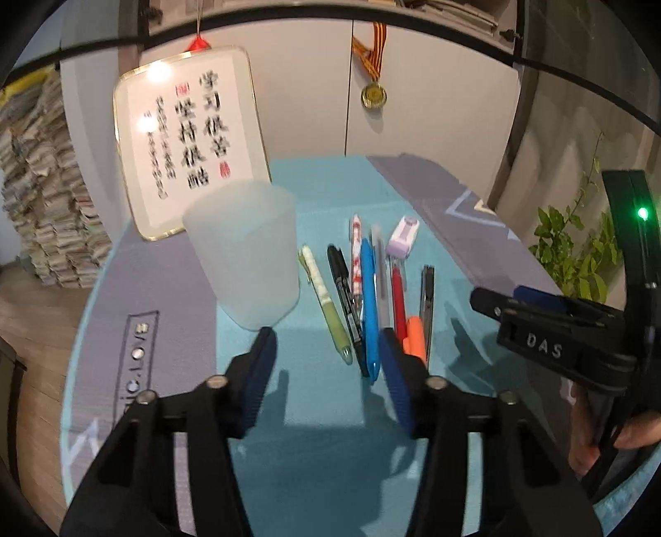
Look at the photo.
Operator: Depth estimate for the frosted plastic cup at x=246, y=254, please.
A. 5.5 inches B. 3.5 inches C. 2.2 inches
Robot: A.
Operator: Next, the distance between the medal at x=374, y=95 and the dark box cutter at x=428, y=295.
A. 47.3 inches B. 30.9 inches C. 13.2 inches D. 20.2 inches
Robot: D.
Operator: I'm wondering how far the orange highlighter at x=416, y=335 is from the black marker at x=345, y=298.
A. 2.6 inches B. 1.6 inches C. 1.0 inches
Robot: A.
